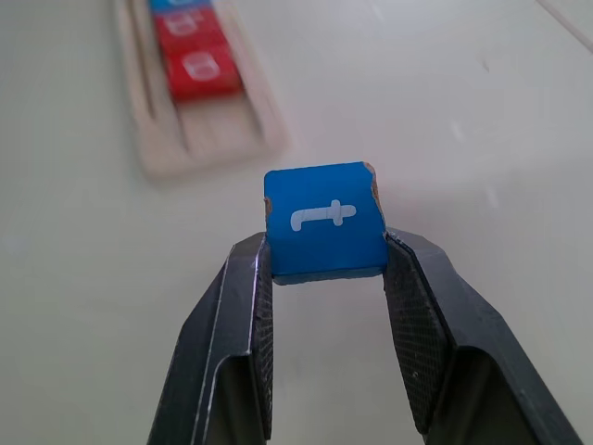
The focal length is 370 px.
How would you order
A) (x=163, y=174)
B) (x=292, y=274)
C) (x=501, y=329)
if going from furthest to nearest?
(x=163, y=174)
(x=292, y=274)
(x=501, y=329)

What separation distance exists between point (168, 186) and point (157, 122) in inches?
1.43

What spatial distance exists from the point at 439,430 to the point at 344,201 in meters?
0.06

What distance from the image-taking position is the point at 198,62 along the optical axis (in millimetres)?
175

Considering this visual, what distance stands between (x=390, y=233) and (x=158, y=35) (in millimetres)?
170

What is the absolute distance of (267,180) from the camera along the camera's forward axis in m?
0.11

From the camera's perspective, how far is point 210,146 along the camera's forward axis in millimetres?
160

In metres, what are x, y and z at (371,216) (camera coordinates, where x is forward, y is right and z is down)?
(0.098, 0.021, -0.002)

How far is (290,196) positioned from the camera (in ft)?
0.34

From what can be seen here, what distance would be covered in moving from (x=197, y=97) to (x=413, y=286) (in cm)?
14.2

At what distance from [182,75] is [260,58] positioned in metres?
0.04

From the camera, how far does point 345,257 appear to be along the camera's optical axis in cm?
9.3

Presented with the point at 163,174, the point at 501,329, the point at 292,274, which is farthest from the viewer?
the point at 163,174

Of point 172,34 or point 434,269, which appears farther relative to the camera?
point 172,34

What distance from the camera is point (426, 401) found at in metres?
0.07

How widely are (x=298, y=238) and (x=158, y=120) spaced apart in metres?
0.11

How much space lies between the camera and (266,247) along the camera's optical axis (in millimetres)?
92

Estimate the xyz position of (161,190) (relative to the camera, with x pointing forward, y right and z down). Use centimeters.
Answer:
(14.8, -5.3, -1.3)

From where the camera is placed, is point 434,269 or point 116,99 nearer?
point 434,269

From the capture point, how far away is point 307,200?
102mm

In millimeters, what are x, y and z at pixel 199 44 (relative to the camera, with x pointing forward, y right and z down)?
(183, -46, -90)

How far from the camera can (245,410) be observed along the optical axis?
0.06 m
